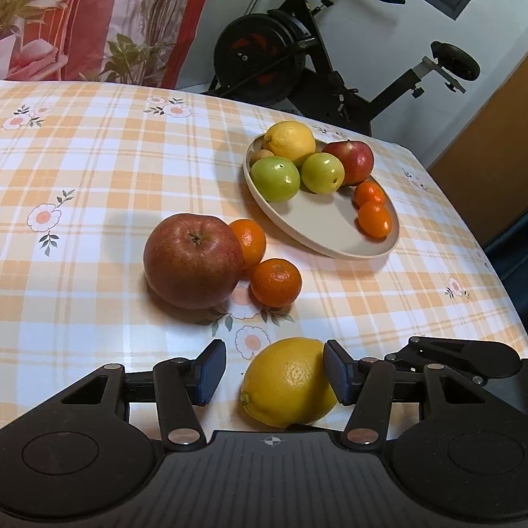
In image terms, the vertical direction the beige plate at (320, 228) must move to reach the yellow lemon at (288, 381) is down.
Left/right direction to push the exercise bike at (279, 53) to the large red apple at (192, 260): left.
The horizontal direction the large red apple at (192, 260) must move in the image to reach the beige plate at (320, 228) is right.
